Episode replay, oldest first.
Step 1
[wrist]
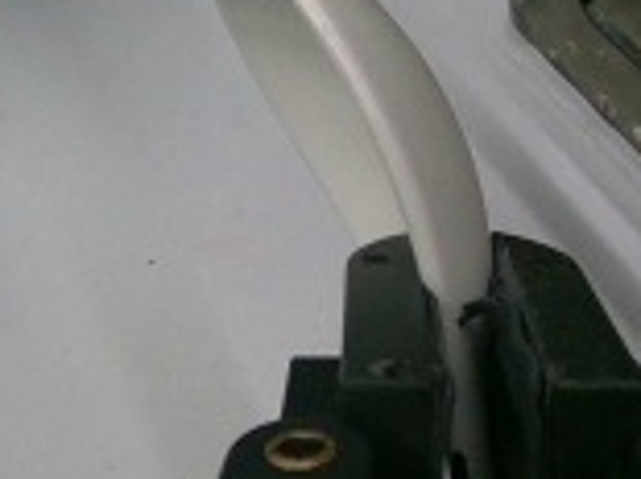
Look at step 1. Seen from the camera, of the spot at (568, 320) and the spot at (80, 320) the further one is the spot at (80, 320).
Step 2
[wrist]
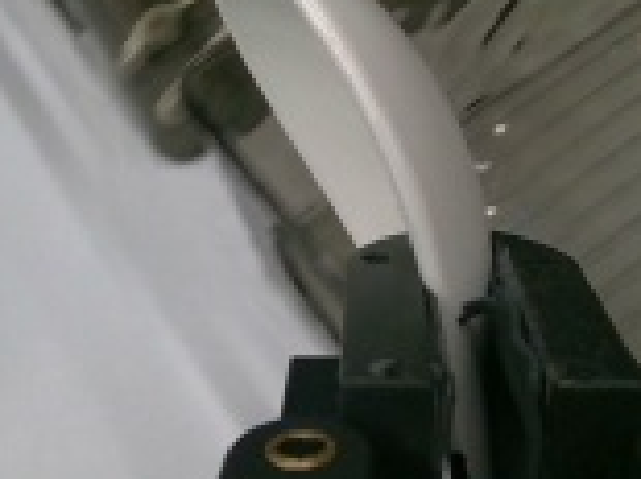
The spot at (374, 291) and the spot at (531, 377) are 20 mm apart.
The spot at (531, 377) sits 78 mm from the camera.
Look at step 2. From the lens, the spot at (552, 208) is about 249 mm away.
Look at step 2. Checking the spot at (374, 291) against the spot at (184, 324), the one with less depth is the spot at (374, 291).
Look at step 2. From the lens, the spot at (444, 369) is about 80 mm away.
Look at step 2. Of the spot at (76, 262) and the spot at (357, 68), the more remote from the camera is the spot at (76, 262).
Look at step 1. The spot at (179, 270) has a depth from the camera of 227 mm.
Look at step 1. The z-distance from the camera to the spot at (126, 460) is 204 mm.
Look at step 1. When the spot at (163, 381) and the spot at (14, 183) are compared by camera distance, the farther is the spot at (14, 183).
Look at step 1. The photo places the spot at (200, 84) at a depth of 259 mm.
